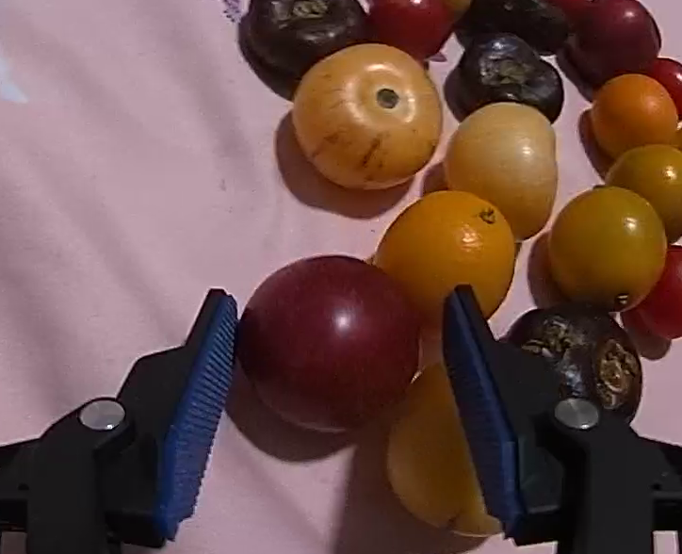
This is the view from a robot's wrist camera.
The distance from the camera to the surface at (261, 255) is 0.151 m.
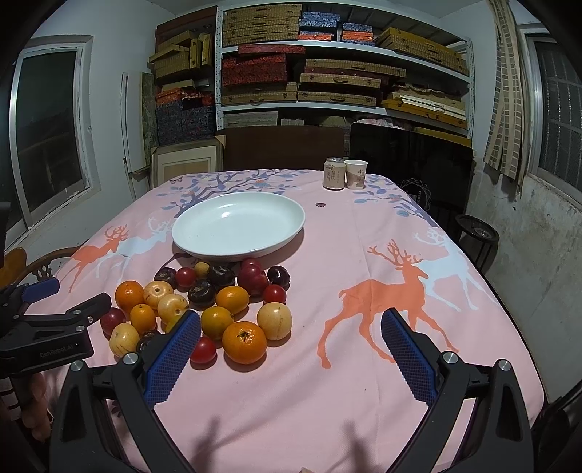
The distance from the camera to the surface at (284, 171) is 0.788 m.
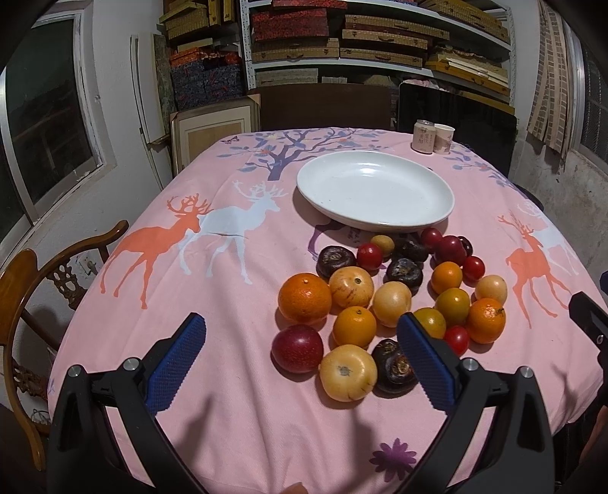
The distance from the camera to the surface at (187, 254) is 0.280 m.
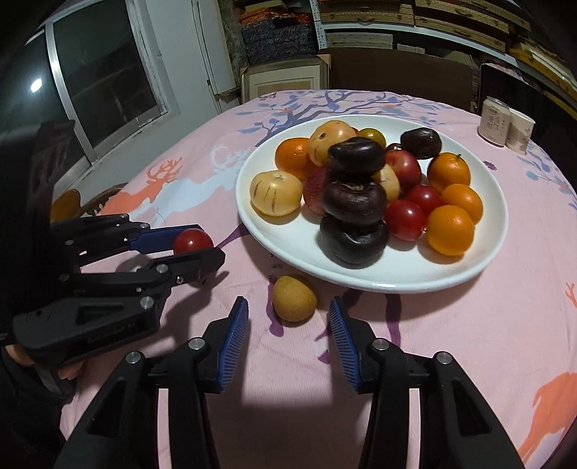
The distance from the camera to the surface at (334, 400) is 0.100 m.
